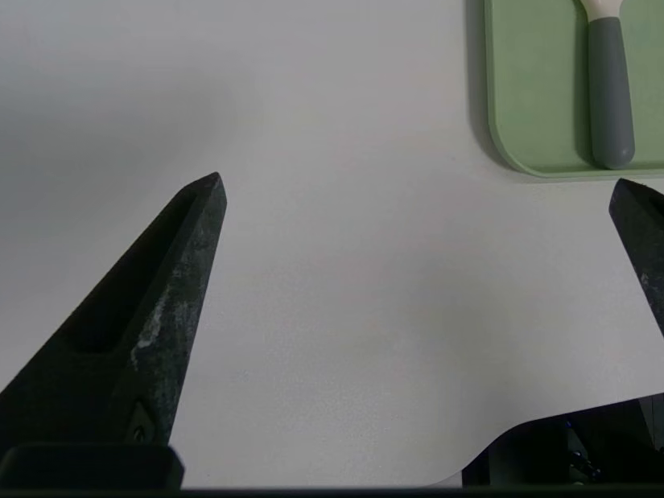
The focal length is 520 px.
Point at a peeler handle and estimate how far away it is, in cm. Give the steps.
Location: (608, 70)
Edge pixels: (603, 18), (614, 168)
Span in the image = √((614 − 603)² + (168 − 18)²) = 150 px
Real span ≈ 8.5 cm
Distance = focal length × real span ÷ span in the image = 520 × 8.5 ÷ 150 = 29.5 cm
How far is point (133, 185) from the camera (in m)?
0.233
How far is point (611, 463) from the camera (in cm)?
42.4
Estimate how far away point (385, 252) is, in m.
0.271
